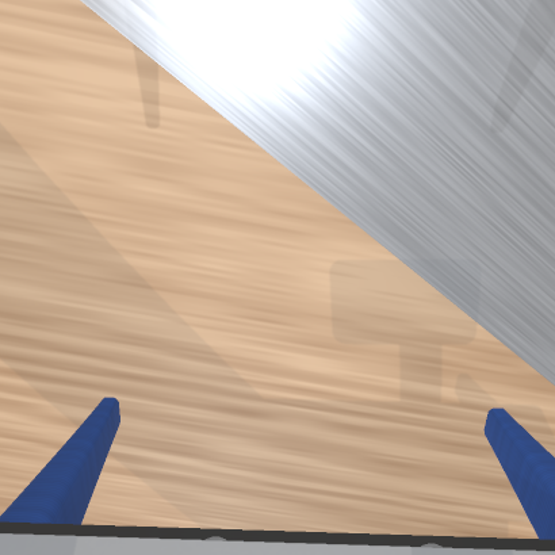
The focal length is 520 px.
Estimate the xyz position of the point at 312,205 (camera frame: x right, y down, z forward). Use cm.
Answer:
(1.2, -2.4, 17.6)

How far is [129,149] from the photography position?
0.167 m

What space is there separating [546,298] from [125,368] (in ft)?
0.522

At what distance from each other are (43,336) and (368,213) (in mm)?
128

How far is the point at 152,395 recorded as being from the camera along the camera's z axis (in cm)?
20.4

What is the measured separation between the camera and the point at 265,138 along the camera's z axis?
0.544 feet

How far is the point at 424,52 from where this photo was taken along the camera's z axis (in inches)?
6.22

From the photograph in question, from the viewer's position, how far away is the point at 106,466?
0.218m

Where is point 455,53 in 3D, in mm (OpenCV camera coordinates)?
(53, -66, 158)

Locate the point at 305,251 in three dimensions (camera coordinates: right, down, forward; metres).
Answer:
(0.010, -0.009, 0.183)

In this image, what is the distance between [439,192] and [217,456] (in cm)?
13.7

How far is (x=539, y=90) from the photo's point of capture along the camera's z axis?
16.3 cm

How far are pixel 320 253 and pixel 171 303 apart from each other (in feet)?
0.188

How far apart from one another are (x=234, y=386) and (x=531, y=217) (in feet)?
0.403

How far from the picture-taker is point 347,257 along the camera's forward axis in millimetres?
184

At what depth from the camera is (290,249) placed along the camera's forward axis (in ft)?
0.598

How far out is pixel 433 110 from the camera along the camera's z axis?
0.539 feet
